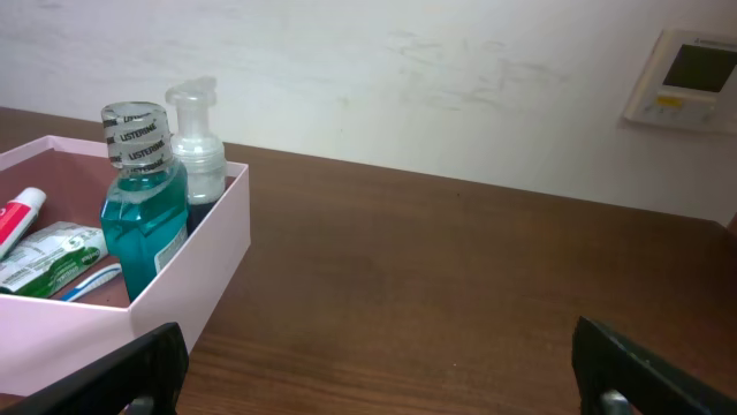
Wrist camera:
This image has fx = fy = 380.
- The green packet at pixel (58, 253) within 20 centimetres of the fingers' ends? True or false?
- False.
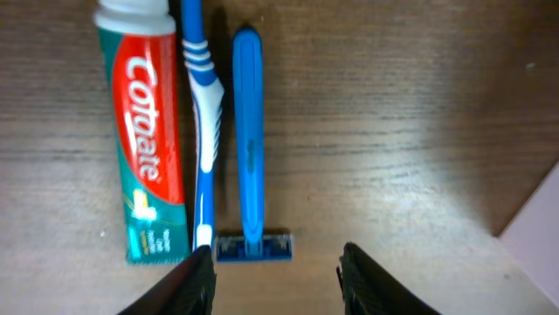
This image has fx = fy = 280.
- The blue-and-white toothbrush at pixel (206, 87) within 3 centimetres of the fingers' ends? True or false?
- False.
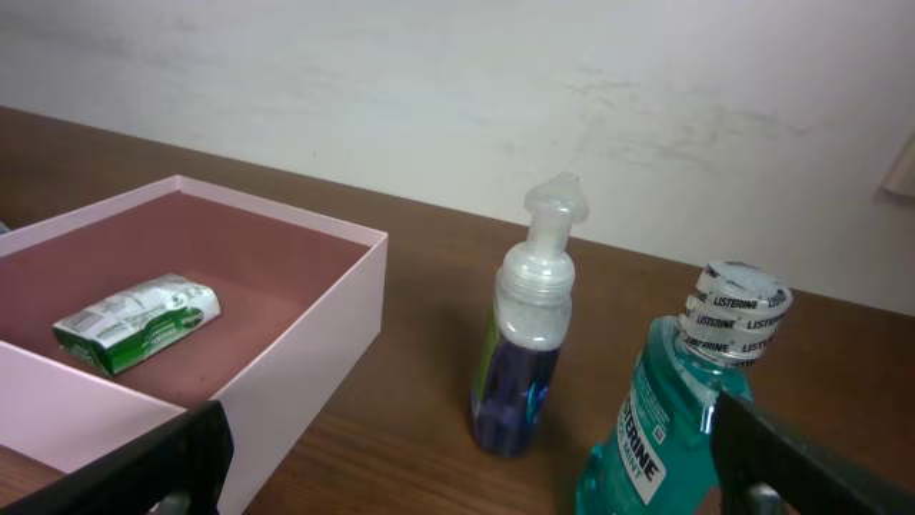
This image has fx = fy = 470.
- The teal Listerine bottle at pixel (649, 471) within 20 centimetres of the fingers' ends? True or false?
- True.
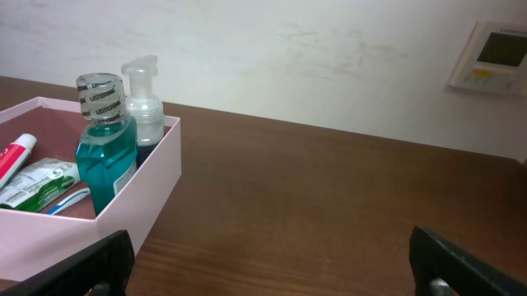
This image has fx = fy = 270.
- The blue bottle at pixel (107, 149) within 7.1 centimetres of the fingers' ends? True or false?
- False.
